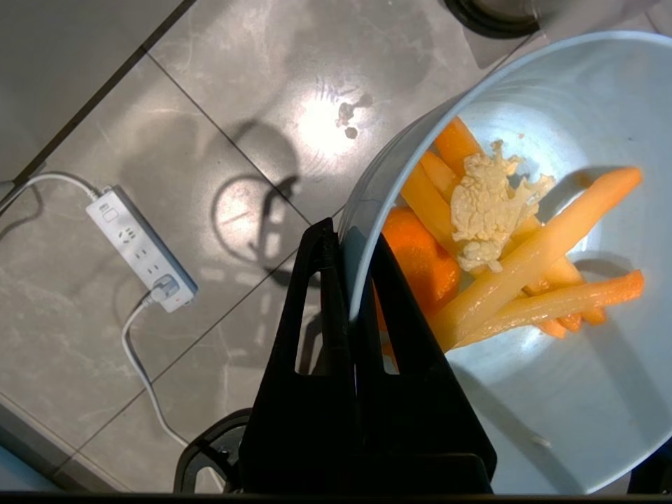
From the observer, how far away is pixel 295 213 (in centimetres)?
73.7

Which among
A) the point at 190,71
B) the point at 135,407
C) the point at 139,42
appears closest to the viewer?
the point at 139,42

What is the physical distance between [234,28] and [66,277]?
1.557 feet

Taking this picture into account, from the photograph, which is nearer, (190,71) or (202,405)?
(190,71)

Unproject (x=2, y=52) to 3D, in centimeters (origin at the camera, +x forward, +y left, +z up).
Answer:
(33.8, 26.2, 15.7)

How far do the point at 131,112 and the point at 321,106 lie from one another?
28.7 cm

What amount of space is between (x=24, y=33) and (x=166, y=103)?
1.081ft

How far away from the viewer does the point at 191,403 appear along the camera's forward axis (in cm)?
80.4

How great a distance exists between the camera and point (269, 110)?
689 millimetres

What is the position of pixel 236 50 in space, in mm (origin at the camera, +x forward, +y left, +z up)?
(660, 147, 295)

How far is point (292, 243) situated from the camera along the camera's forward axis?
753 millimetres

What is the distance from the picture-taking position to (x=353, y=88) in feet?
2.288

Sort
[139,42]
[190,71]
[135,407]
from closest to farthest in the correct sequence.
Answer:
[139,42] → [190,71] → [135,407]

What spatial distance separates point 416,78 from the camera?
70.6 cm

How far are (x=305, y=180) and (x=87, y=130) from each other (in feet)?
1.114

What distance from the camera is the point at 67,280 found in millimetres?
715

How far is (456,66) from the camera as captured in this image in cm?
71.0

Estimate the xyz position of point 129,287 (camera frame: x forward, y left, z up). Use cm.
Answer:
(73.1, 34.3, -5.9)

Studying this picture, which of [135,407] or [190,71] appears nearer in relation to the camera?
[190,71]

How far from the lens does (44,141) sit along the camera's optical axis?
556mm

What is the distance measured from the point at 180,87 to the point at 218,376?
0.488m

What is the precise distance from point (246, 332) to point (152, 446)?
29.4cm

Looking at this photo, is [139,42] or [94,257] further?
[94,257]
